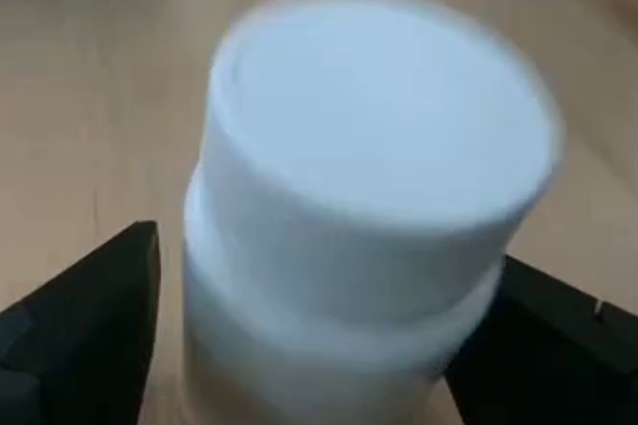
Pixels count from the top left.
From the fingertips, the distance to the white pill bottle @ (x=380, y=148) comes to 5.5 cm.
